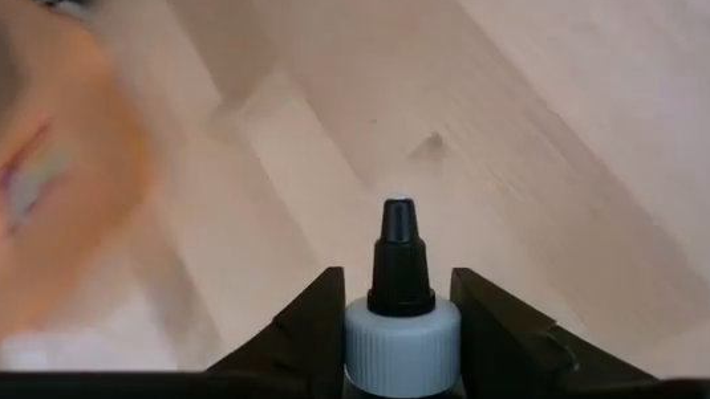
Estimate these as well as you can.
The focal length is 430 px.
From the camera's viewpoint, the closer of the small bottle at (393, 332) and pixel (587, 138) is the small bottle at (393, 332).
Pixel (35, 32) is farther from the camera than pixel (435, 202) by 9.8 cm.
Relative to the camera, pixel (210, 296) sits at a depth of 28.3 cm.
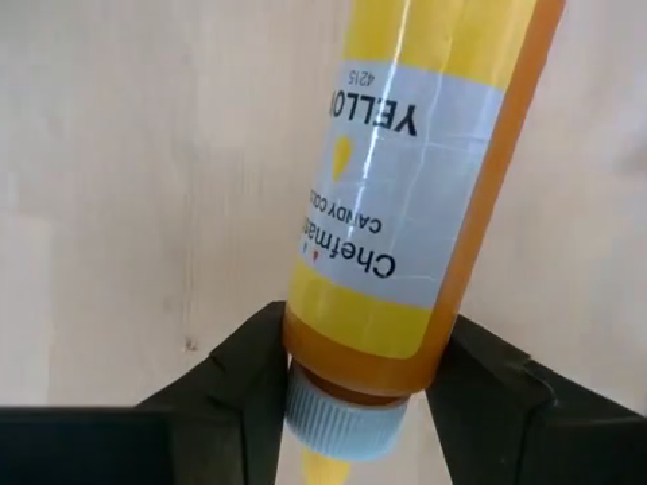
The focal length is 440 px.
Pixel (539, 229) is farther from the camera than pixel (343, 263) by 9.1 cm.
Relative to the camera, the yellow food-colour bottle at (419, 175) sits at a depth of 6.8 cm.
